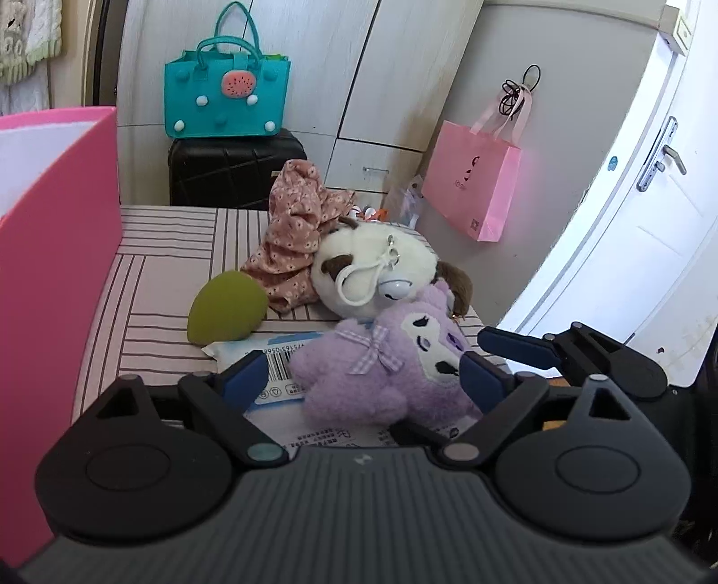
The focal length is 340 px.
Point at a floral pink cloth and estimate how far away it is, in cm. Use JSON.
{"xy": [296, 229], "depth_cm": 19.7}
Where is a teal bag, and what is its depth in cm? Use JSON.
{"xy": [226, 90], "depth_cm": 62.3}
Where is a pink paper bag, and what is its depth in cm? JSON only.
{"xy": [471, 180], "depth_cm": 82.8}
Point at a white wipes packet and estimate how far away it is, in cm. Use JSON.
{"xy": [278, 378], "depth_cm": 16.7}
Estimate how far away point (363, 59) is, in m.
0.85
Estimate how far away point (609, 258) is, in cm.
73.0
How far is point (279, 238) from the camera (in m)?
0.20
